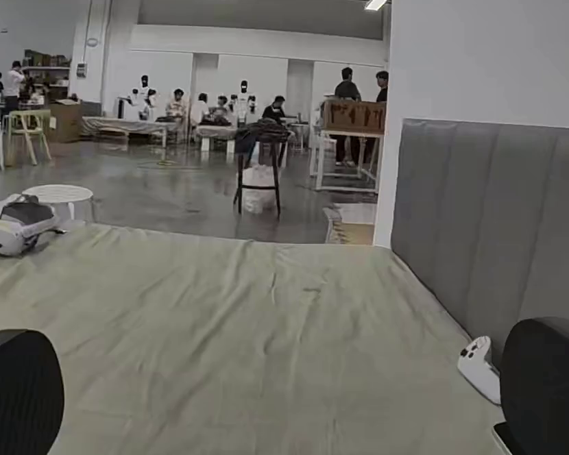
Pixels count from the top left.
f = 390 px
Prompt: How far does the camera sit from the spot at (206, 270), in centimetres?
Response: 88.6

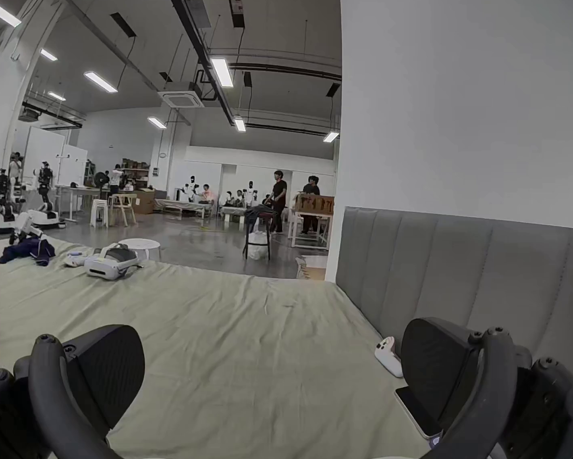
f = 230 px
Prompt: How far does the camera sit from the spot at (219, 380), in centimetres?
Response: 38.9

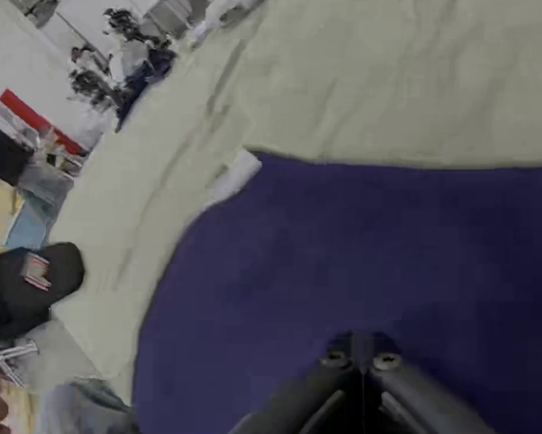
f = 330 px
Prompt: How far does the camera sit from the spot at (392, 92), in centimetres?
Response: 25.0

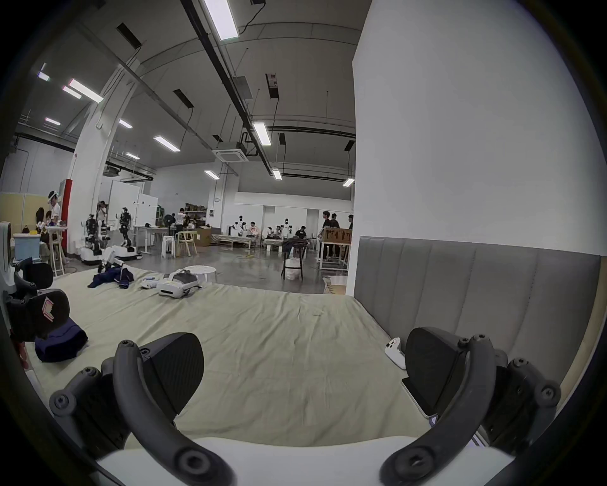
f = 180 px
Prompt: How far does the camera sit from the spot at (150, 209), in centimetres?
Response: 427.3

